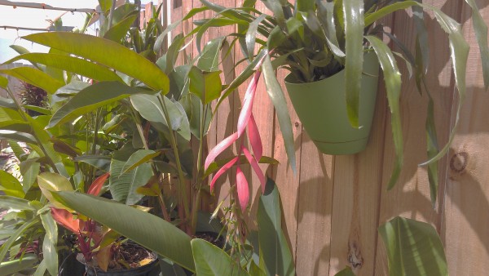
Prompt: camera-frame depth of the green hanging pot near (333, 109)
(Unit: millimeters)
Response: It's 1146 mm away.

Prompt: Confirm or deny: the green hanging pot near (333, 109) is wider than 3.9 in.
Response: yep

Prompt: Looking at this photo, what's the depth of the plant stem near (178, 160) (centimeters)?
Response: Somewhere near 166.8 cm.

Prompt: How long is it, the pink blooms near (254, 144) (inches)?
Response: Maybe 10.2 in.

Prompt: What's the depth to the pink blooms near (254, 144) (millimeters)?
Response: Around 1111 mm.

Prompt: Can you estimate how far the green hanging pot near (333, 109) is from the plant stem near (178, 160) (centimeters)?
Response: roughly 64.3 cm

